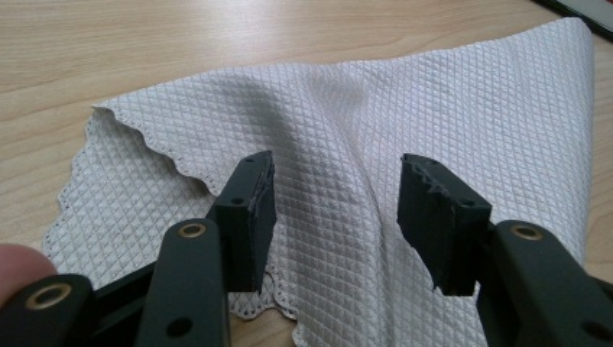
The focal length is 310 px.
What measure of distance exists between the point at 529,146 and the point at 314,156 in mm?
100

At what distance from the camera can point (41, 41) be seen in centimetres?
13.0

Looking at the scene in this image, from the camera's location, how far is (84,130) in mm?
113

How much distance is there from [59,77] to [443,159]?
153 mm

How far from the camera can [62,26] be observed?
136 millimetres

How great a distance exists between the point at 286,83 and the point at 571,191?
117 mm

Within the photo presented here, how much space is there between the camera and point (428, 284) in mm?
104

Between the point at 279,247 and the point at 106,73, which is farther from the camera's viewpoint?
the point at 106,73

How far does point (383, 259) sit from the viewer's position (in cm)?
9.0

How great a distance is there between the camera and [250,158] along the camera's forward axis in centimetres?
9.0

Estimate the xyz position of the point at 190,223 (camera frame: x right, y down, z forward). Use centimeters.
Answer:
(-2.5, 1.1, 6.7)

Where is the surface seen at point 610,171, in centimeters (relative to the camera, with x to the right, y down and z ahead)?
(14.3, -0.1, 14.6)

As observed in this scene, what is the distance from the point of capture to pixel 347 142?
10.0 centimetres

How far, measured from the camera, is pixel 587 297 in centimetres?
4.8

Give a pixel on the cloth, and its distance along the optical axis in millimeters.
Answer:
(376, 117), 127 millimeters

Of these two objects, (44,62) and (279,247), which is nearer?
(279,247)

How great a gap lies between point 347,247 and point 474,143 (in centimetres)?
7.4

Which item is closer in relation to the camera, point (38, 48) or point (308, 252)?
point (308, 252)
